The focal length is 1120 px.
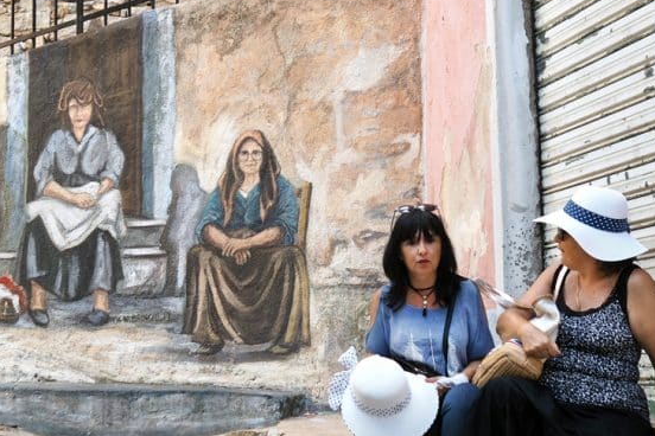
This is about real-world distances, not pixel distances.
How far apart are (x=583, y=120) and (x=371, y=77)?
6.78 feet

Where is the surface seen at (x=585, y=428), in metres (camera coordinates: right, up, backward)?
(0.76, -0.62, -3.34)

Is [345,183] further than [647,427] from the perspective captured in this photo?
Yes

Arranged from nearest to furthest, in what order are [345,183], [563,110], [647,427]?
[647,427] → [563,110] → [345,183]

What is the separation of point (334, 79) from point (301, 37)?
0.35m

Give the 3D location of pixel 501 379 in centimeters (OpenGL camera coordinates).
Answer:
(54, -50, -347)

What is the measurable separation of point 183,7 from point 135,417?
8.63 ft

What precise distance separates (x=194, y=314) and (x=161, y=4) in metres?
4.38

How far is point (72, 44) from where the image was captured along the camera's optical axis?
726 centimetres

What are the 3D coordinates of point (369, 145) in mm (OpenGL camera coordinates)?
(241, 420, -6515)

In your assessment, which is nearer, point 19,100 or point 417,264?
point 417,264

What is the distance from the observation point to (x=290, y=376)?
6445 mm

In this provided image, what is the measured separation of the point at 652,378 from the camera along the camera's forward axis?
426 centimetres

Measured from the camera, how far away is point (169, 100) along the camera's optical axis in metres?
6.99

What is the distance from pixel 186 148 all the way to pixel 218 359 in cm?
133

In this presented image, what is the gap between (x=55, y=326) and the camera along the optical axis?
694 centimetres

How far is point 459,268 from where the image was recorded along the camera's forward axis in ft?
18.7

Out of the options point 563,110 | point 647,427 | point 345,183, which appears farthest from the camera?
point 345,183

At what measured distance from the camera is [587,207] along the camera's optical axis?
3.56 m

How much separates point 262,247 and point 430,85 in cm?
136

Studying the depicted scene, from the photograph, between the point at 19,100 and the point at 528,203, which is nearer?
the point at 528,203

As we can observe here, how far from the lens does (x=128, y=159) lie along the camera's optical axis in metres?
7.01

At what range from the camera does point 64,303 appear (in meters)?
6.97
